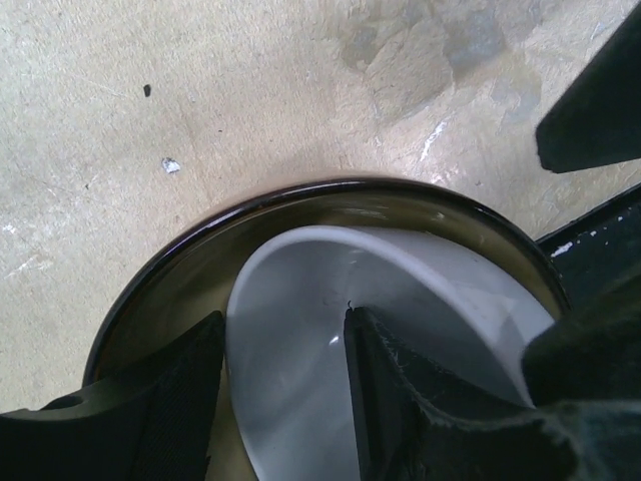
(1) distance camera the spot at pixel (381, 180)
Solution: Roughly 11.3 centimetres.
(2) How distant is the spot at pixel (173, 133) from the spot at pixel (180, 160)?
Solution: Roughly 1.0 centimetres.
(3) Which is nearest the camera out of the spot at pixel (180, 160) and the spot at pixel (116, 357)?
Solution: The spot at pixel (116, 357).
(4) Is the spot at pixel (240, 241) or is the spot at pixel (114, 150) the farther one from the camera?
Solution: The spot at pixel (114, 150).
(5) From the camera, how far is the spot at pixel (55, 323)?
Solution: Roughly 15.6 centimetres.
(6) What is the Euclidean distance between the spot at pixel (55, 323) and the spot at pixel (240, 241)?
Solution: Roughly 8.7 centimetres.
